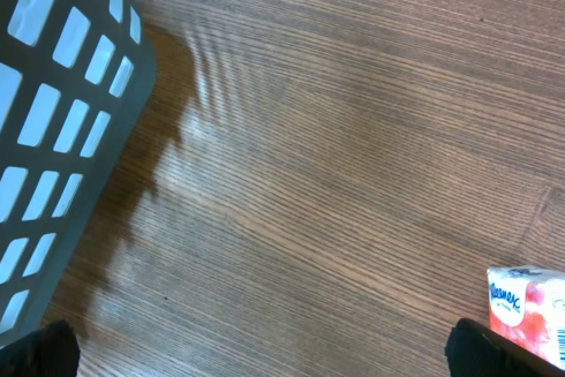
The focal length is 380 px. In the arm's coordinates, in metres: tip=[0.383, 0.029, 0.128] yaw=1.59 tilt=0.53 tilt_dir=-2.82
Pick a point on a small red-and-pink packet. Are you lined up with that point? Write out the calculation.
Small red-and-pink packet: pixel (549, 304)
Going straight down, the gripper lands at: (301, 274)
Offset right in the image: about 0.113 m
Offset up in the image: about -0.003 m
Image right, in the arm's axes = (cos(yaw), sin(yaw)) = (cos(1.59), sin(1.59)) = (-0.019, 1.000)
Image up, in the arm's axes = (-sin(yaw), cos(yaw)) = (-1.000, -0.019)
Move = offset right * image right + offset up * image up = 0.113 * (-0.019, 1.000) + (-0.003) * (-1.000, -0.019) = (0.001, 0.113) m
New position = tip + move = (0.383, 0.029) + (0.001, 0.113) = (0.384, 0.142) m
Length of the move = sqrt(0.001^2 + 0.113^2) = 0.113 m
Lined up (within 0.02 m)? 0.113 >= 0.02, so no
